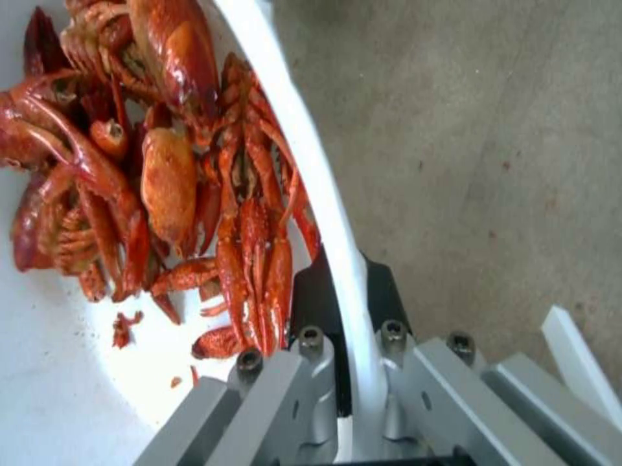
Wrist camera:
**I'd like to know the distance between the surface at 512,273 and the surface at 495,41. Use inches. Format: JSON**
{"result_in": 14.6}

**From where this photo was taken, how far away is the surface at 453,72? Use inches. Format: JSON**
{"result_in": 26.2}

**Range to the surface at 552,307? Use inches. Format: JSON**
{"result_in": 27.3}

